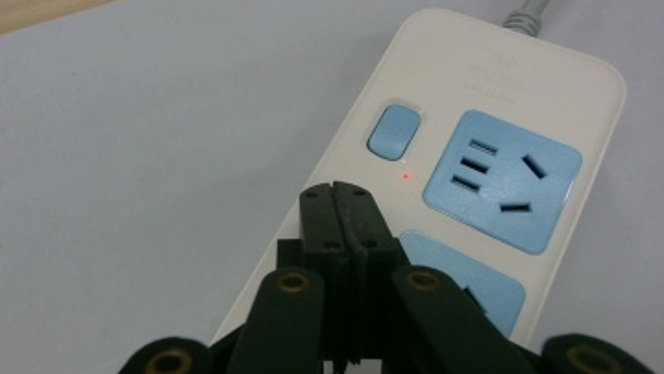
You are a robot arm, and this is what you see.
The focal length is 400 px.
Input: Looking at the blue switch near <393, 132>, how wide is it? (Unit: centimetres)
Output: 1.1 cm.
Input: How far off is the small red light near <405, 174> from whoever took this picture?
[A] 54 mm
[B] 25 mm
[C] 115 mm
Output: C
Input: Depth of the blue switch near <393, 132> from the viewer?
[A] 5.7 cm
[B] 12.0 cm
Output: B
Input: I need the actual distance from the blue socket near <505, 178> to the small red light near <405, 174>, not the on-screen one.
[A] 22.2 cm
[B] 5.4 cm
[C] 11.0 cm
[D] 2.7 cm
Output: D
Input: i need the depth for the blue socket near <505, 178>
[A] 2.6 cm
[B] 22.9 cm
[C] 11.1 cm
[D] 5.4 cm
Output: C
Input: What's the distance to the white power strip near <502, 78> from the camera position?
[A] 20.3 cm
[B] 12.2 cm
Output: B
